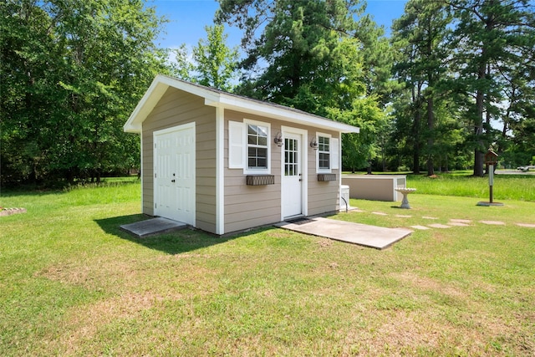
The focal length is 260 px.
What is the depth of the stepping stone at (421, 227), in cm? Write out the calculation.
Edges: (410, 226), (429, 228)
True size ≈ 37.5 cm
Size in pixels = √((429 − 410)² + (228 − 226)²) = 19 px
Distance = focal length × true size / size in pixels = 260 × 37.5 / 19 = 513.2 cm
